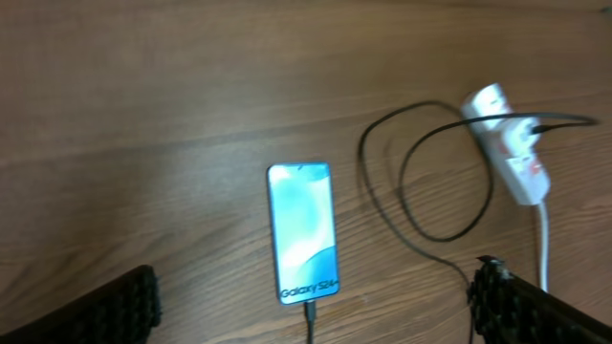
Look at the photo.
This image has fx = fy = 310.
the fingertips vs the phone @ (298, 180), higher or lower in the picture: lower
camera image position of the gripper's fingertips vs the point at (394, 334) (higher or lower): higher
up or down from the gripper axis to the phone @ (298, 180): down
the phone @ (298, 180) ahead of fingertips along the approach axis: 249 mm
